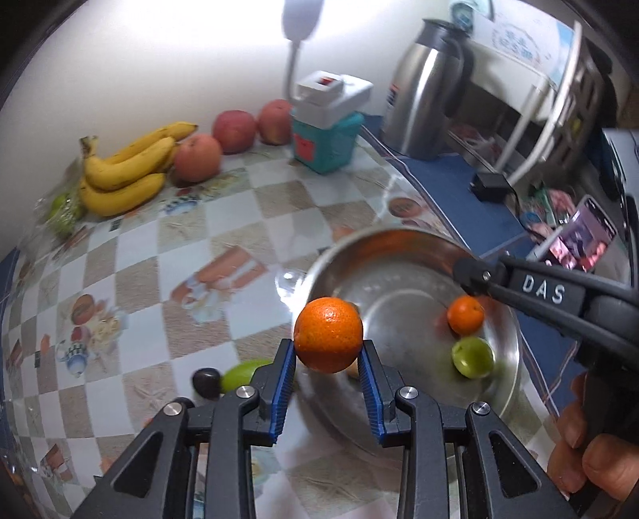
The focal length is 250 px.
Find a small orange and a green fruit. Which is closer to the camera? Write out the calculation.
Small orange: at (329, 328), depth ≈ 10.2 cm
Green fruit: at (471, 353), depth ≈ 18.6 cm
Comparison: 10.2 < 18.6
Answer: small orange
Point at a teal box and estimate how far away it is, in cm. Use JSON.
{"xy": [324, 150], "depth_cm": 28.8}
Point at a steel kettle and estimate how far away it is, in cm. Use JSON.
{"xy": [420, 110], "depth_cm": 31.0}
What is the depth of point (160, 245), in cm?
24.2
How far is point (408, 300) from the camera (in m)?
0.24
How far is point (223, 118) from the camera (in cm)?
29.6
